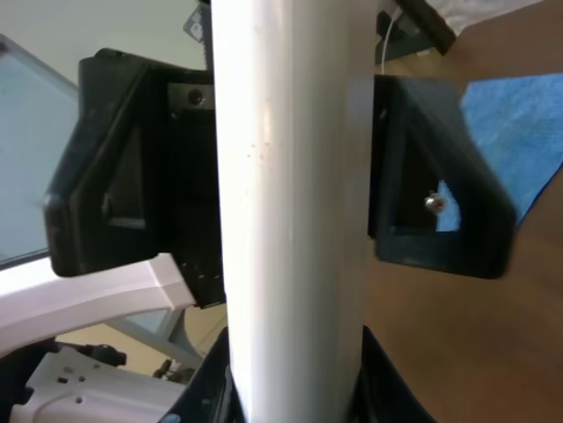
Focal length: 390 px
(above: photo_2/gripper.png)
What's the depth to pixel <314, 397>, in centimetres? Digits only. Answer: 6.9
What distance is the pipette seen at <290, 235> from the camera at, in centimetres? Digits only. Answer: 6.3
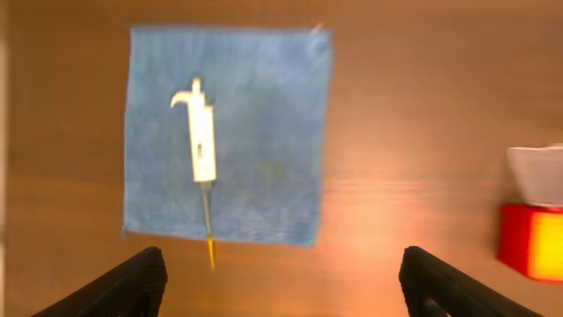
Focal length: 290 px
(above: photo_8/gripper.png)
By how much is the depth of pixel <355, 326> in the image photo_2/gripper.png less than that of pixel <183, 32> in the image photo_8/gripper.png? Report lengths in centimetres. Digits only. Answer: 32.9
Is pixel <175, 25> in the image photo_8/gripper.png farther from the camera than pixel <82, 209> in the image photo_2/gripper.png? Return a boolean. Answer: True
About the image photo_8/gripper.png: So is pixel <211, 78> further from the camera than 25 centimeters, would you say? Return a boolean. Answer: True
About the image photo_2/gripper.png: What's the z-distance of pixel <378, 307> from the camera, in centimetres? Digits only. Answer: 57.7
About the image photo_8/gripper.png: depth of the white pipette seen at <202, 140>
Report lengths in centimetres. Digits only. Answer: 41.1
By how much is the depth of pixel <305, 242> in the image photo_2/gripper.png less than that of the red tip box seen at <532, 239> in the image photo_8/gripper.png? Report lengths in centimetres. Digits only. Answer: 27.6
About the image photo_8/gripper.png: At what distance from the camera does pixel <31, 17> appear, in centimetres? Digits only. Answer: 41.8
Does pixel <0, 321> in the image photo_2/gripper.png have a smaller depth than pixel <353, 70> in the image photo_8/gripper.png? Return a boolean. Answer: True
